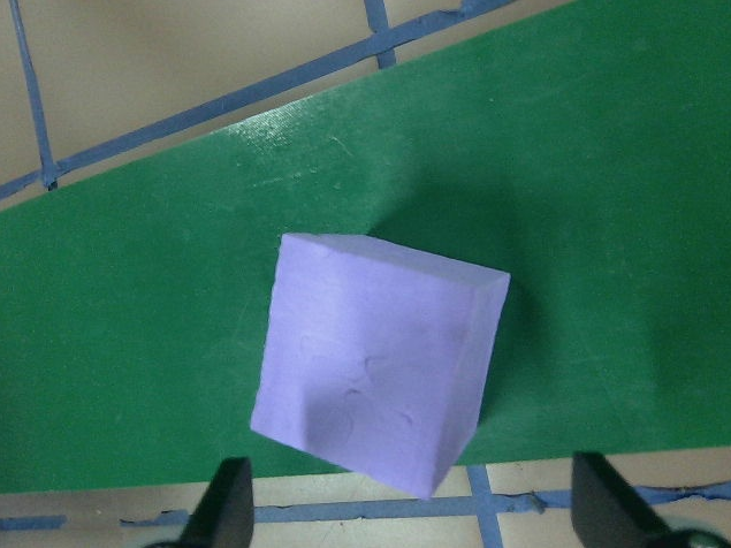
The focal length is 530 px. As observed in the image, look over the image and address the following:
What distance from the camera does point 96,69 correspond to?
1.123 feet

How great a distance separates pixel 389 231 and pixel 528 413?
0.083m

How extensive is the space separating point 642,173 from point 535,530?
191mm

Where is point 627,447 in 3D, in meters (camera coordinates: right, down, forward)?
(0.088, 0.058, 0.177)

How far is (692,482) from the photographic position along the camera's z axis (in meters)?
0.240

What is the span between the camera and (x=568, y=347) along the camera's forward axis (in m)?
0.182

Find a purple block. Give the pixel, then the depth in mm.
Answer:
(378,363), 145 mm

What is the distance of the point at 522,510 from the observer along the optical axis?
0.269 metres

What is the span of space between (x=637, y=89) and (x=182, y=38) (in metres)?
0.260

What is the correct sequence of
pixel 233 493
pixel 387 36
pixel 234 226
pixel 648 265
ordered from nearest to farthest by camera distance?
1. pixel 233 493
2. pixel 648 265
3. pixel 234 226
4. pixel 387 36

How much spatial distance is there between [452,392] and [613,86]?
11.1cm

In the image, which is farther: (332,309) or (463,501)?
(463,501)

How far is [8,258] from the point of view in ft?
0.902

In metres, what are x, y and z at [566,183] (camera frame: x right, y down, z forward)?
(0.068, -0.030, 0.178)

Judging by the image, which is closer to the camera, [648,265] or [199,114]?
[648,265]

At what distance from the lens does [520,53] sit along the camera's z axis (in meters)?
0.177

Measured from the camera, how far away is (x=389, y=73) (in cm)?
19.3

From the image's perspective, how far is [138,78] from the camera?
1.087 feet
